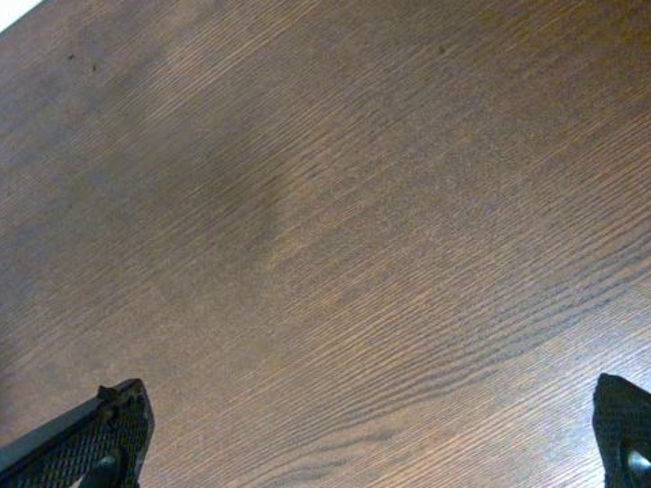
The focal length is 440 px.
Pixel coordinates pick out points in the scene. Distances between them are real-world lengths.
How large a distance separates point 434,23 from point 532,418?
26.4 centimetres

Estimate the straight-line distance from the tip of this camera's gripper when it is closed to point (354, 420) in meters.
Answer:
0.205

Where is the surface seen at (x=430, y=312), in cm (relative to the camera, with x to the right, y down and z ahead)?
(6.8, 4.4, 27.7)

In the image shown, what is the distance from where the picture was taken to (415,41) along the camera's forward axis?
0.295 meters

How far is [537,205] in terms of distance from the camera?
267 mm

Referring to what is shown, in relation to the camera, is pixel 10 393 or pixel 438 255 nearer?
pixel 438 255

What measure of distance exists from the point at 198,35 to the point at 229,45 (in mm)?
27

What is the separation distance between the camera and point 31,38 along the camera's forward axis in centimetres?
37.1

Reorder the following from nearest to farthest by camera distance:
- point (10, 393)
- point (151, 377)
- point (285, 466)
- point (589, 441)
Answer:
1. point (589, 441)
2. point (285, 466)
3. point (151, 377)
4. point (10, 393)

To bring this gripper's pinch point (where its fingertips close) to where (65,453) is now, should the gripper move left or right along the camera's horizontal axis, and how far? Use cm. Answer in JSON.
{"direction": "left", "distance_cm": 5.0}

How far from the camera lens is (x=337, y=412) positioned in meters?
0.286

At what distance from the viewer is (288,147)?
1.018 feet

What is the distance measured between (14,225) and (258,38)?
0.779 feet

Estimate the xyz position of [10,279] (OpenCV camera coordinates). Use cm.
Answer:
(-24.0, 2.7, 35.5)

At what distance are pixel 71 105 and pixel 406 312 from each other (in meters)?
0.302

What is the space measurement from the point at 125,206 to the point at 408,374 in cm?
23.7

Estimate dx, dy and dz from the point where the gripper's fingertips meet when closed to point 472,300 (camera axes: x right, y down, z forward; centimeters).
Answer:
(8.6, 0.1, 17.7)

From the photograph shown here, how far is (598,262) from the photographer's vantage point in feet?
0.838

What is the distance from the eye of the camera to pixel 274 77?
31.7 centimetres

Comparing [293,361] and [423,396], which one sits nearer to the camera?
[423,396]

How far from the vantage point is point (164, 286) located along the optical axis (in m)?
0.323

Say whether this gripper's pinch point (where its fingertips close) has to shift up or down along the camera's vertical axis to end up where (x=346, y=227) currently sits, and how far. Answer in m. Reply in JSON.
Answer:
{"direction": "up", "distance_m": 0.046}

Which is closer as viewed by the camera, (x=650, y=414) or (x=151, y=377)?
(x=650, y=414)

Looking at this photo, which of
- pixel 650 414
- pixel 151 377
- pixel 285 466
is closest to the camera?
pixel 650 414

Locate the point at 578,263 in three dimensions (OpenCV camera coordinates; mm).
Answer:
(156, 12, 258)

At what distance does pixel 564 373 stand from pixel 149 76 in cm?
35.6

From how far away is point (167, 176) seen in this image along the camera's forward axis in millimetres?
331
